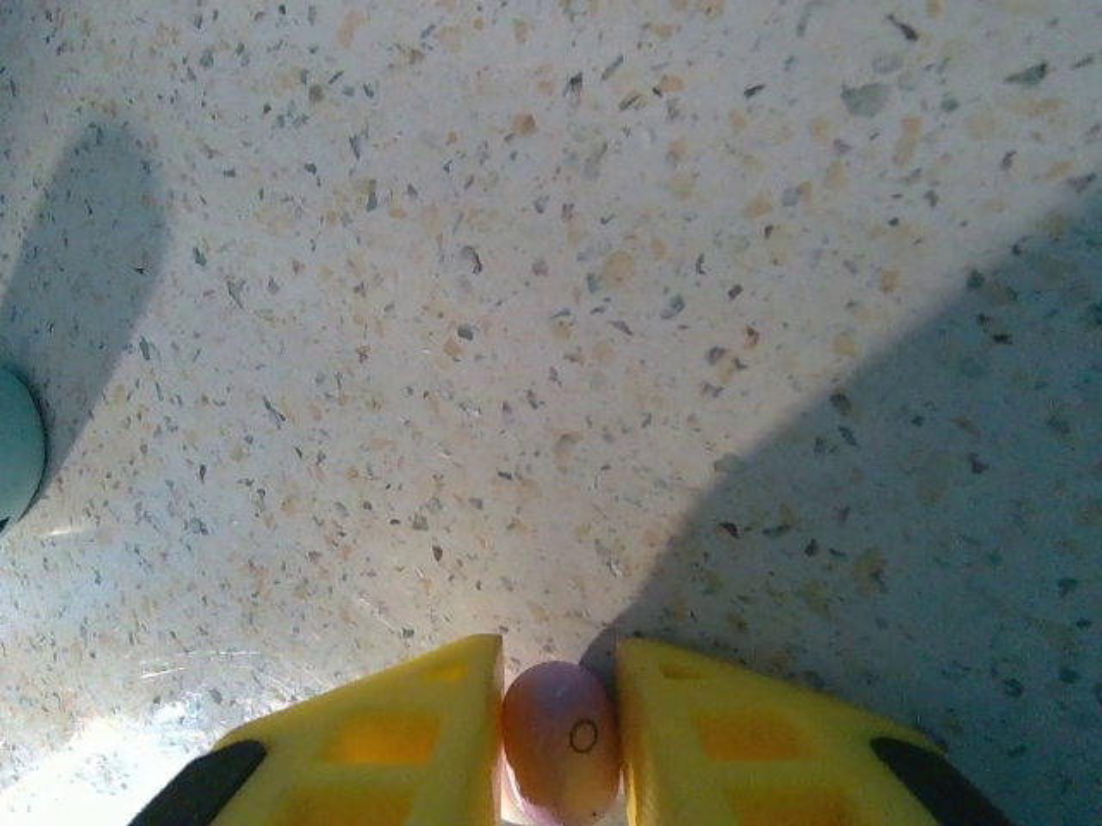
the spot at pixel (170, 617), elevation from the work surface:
0.0 centimeters.
